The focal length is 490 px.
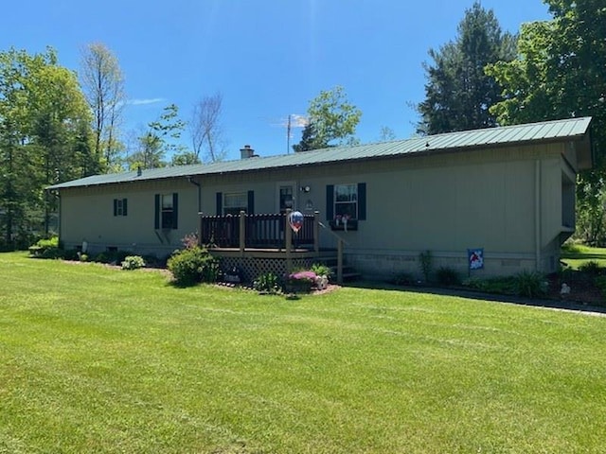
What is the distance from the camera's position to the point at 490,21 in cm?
3241

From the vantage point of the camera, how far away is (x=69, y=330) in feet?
20.5

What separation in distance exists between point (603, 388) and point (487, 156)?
7.30 metres

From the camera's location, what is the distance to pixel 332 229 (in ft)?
43.2

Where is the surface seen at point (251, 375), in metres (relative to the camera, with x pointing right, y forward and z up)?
(-0.47, 4.48, -1.36)

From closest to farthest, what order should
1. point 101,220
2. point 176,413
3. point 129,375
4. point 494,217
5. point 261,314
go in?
1. point 176,413
2. point 129,375
3. point 261,314
4. point 494,217
5. point 101,220

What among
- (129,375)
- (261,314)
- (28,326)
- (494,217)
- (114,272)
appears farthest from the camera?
(114,272)

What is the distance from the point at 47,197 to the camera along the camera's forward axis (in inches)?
1129

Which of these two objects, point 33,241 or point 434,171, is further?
point 33,241

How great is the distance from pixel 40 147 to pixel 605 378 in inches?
1149

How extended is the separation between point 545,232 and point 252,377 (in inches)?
313

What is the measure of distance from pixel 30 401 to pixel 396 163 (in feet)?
32.3

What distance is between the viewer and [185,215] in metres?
16.6

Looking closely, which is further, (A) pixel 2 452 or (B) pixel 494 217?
(B) pixel 494 217

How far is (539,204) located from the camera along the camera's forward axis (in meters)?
10.1

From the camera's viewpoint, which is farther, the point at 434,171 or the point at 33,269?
the point at 33,269

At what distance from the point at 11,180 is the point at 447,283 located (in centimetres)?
2325

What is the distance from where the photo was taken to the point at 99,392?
3.98 m

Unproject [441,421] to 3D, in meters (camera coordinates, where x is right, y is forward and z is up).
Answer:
(0.99, 3.53, -1.39)

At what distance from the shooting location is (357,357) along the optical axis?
5.10 metres

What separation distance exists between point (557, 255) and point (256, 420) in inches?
449

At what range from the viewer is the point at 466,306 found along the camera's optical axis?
8.16m

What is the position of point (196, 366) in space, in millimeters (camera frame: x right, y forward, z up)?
(-1023, 4730, -1342)
